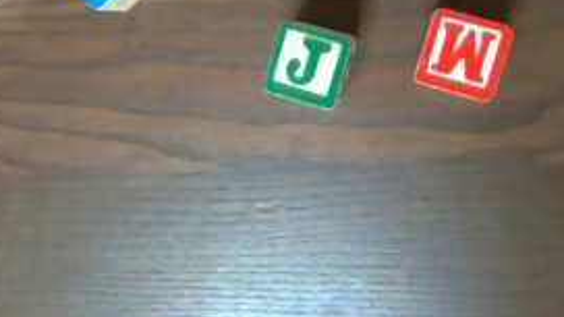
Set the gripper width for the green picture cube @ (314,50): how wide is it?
30 mm
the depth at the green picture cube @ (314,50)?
269 mm
